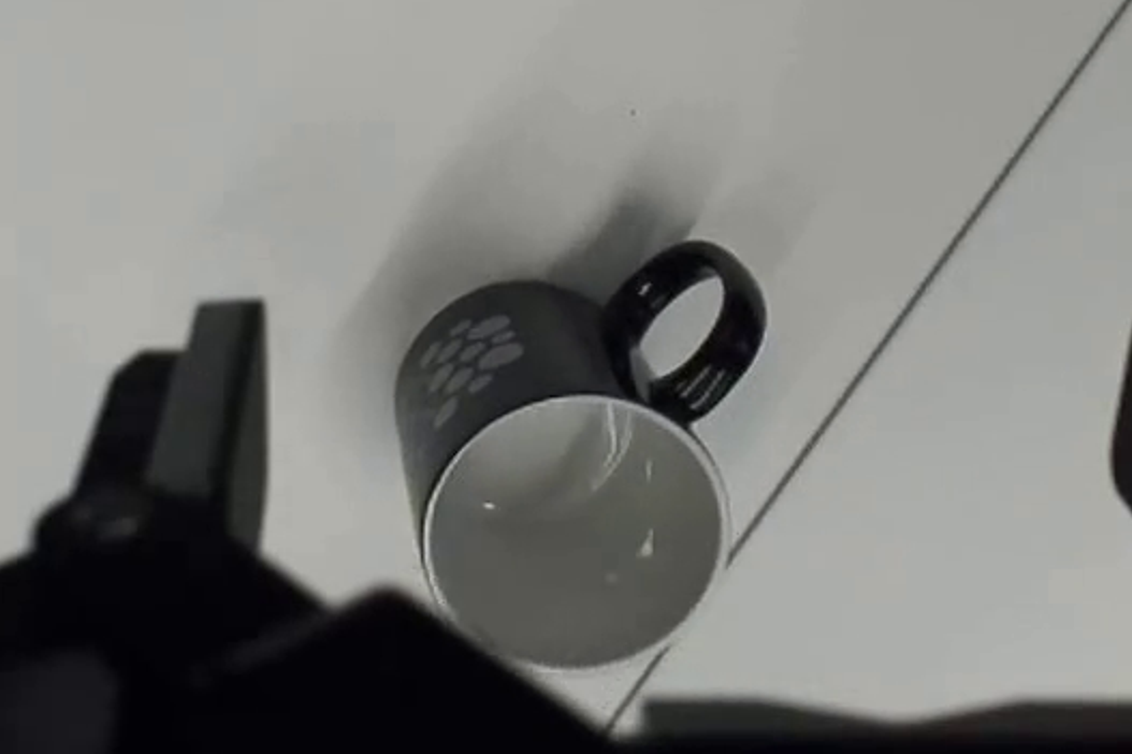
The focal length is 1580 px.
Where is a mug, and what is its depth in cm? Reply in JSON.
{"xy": [561, 477], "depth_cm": 51.4}
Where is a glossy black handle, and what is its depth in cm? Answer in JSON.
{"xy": [697, 263], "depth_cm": 47.3}
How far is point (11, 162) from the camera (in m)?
0.486
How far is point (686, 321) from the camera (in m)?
0.509
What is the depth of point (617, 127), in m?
0.494
